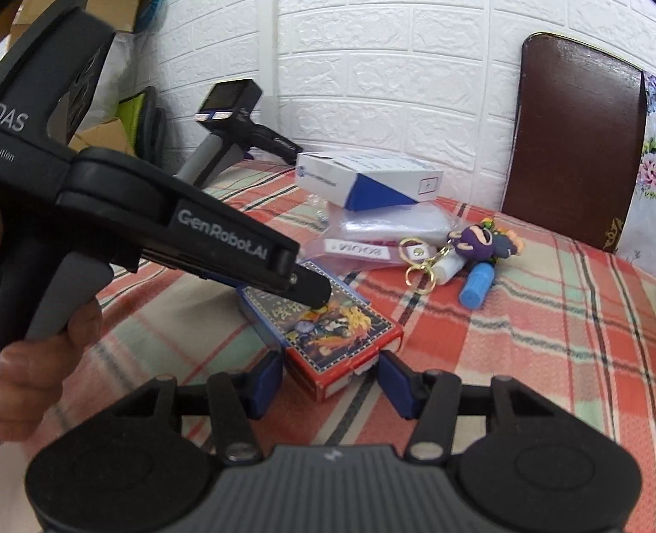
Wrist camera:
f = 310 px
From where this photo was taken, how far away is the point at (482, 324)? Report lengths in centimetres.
18.2 centimetres
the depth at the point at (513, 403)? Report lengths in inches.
2.9 inches
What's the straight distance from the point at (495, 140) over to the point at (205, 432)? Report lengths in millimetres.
421 millimetres
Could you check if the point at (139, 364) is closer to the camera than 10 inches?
yep
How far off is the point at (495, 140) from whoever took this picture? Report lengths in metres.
0.340 metres
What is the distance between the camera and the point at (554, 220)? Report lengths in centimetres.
32.1 centimetres
